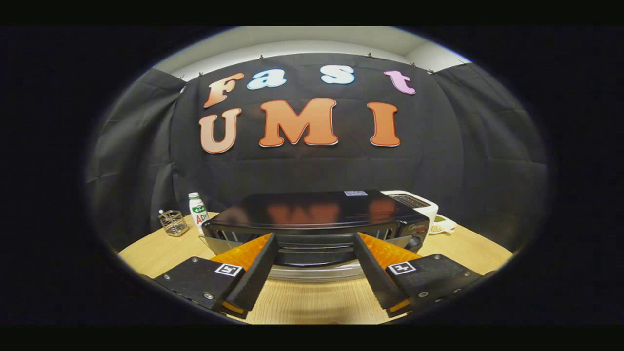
Operator: how far away is the white bottle at (197,210) from the camera in this shot
Robot: It's about 18.3 inches away.
Operator: how far is the control knob at (414,242) from the point at (398,183) in real life
Robot: ~24.2 inches
Operator: Need depth of the small dish at (441,225) from the camera.
Robot: Maybe 16.7 inches.
Operator: The point at (398,184) closer than 20 inches to the lens?
Robot: No
Operator: Distance of the point at (398,183) from the lens?
Robot: It's roughly 29.1 inches from the lens.
Operator: What's the depth of the black toaster oven at (317,212) in this frame?
Robot: Roughly 10.6 inches.
